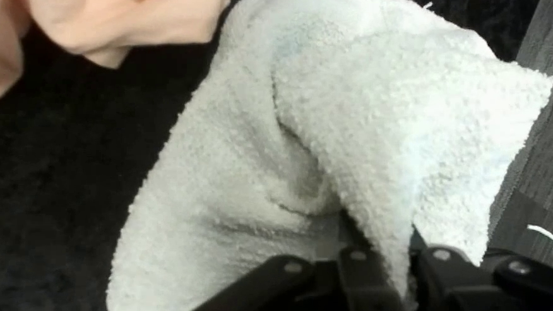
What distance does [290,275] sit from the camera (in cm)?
11.7

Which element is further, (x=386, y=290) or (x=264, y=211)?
(x=264, y=211)

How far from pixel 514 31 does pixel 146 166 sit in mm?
230

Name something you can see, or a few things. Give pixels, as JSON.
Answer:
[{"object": "white towel", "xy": [350, 122]}]

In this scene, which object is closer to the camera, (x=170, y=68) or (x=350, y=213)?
(x=350, y=213)

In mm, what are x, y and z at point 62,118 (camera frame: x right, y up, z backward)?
(-95, 16, -209)

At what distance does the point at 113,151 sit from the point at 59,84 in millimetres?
37

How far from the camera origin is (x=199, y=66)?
8.89 inches

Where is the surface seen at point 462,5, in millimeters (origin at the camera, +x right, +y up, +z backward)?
(108, 87, -268)

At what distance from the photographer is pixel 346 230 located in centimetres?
14.9

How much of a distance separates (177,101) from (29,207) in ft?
0.265

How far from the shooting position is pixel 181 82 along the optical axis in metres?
0.224

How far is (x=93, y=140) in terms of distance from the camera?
0.701 ft

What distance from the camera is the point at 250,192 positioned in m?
0.158

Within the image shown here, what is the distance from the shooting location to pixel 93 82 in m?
0.212

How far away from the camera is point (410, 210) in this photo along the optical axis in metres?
0.134

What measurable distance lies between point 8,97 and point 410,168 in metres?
0.170

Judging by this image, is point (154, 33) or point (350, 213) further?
point (154, 33)
